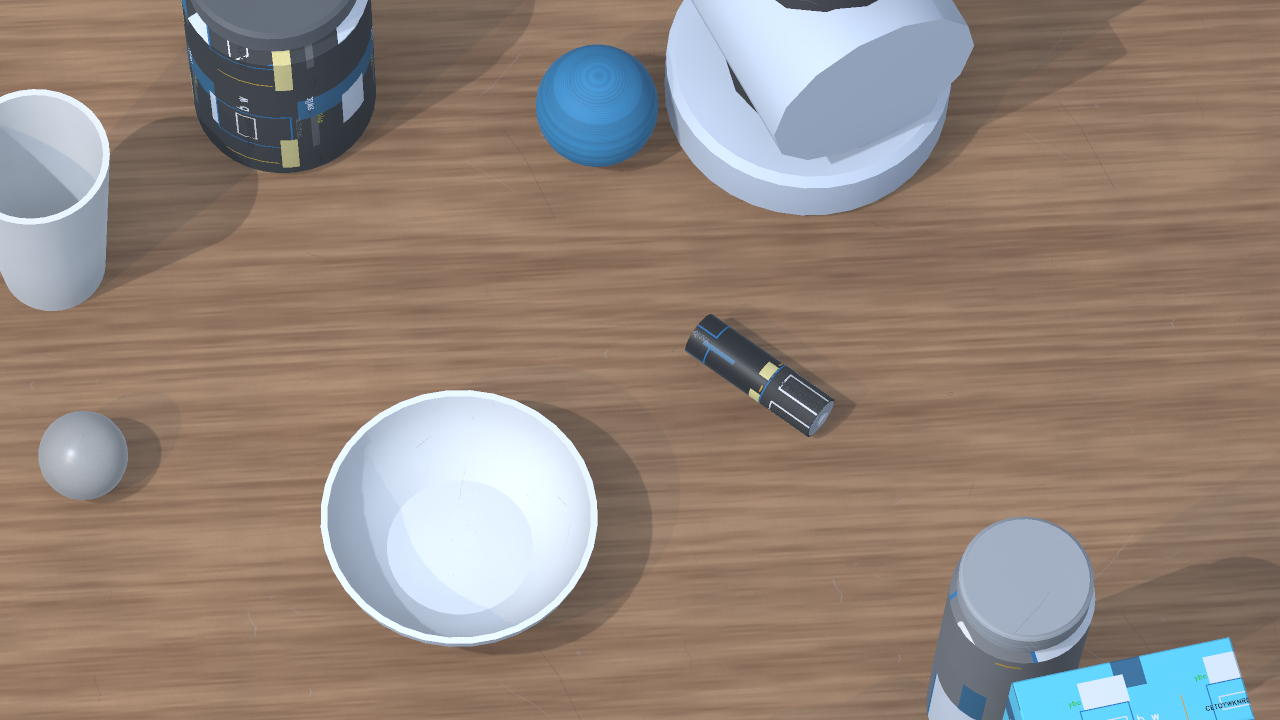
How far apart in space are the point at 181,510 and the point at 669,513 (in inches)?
8.64

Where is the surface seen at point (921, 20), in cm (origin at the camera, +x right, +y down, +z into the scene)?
(12.4, -15.0, 209.5)

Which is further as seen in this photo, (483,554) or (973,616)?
(483,554)

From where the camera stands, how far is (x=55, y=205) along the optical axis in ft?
7.15

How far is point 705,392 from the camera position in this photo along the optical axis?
2166mm

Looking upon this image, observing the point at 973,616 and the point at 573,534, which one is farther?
the point at 573,534

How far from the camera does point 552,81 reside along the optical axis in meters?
2.18

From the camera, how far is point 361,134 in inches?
87.08

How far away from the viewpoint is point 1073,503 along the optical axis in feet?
7.04

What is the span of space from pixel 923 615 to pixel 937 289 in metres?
0.16

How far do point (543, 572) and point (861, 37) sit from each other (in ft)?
0.91

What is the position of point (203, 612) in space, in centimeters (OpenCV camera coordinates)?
(-19.4, 11.2, 211.4)

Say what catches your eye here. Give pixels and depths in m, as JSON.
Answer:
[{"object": "jar", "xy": [1010, 617], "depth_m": 1.959}, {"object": "bowl", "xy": [459, 518], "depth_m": 2.132}]

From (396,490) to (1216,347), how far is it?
1.256ft

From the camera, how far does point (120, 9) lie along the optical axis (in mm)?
2246

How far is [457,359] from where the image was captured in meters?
2.17

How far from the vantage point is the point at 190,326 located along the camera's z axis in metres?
2.17
